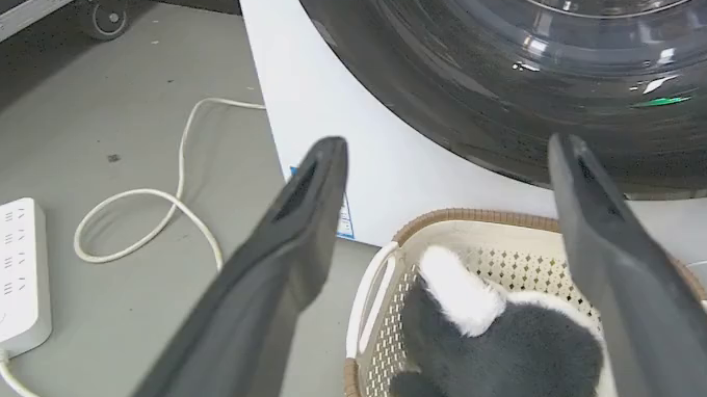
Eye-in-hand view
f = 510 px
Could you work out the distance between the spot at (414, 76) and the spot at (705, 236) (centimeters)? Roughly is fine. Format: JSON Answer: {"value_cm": 31}
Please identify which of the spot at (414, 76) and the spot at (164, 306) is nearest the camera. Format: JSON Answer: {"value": "spot at (414, 76)"}
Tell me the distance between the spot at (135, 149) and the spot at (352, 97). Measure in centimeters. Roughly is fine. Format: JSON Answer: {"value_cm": 54}
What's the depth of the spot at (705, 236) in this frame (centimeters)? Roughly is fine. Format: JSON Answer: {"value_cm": 42}
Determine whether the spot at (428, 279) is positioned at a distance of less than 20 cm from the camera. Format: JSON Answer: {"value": false}
